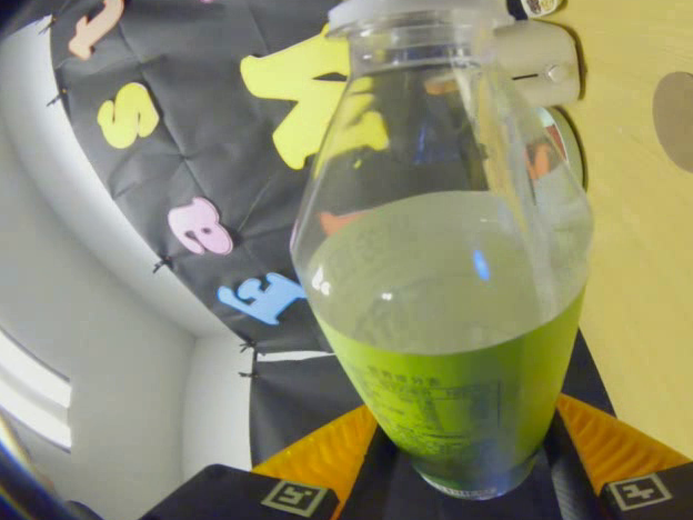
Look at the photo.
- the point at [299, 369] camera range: 1.315m
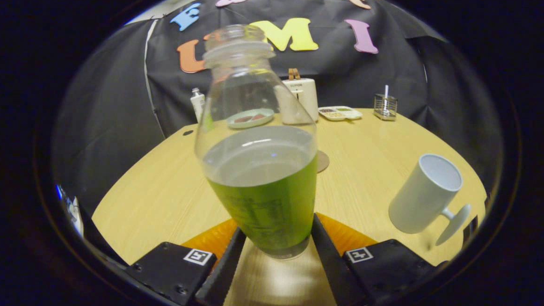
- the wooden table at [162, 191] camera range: 0.238m
